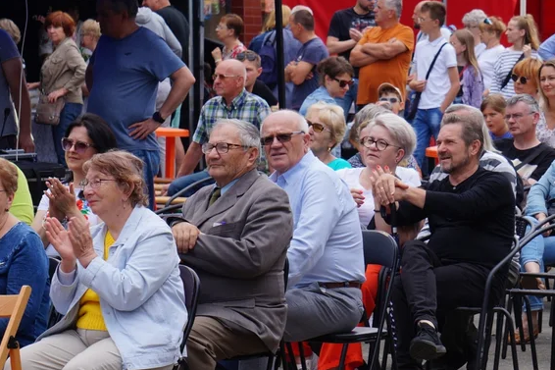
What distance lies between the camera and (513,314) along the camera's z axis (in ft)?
45.6

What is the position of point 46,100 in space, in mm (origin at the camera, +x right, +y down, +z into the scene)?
(-2116, -773, 21509)

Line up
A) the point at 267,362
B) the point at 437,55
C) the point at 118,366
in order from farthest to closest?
1. the point at 437,55
2. the point at 267,362
3. the point at 118,366

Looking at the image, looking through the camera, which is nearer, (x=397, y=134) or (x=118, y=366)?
(x=118, y=366)

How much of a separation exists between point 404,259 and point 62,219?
2.23 meters

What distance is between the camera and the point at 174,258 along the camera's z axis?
8832mm

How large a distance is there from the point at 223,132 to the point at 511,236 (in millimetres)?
2781

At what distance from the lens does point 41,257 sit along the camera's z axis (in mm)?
9423

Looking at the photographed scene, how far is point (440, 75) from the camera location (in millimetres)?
21856

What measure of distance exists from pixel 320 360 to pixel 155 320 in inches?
131

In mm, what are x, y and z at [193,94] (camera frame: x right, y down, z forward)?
(-783, -843, 21871)

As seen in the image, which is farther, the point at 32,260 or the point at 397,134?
the point at 397,134

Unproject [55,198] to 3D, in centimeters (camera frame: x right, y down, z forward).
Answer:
(-82, 5, 871)

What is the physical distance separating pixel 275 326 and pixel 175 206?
345 cm

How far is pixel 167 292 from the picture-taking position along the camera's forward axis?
8.86 meters

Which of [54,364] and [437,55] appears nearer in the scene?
[54,364]

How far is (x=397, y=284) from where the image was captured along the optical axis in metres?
11.7

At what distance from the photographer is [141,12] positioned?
22.4 m

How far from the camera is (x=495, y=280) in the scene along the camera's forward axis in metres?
12.0

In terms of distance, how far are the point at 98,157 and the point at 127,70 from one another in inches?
303

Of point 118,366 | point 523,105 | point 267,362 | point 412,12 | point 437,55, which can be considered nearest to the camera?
point 118,366

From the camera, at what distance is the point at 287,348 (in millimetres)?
10753

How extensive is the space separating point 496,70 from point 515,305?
9377 mm
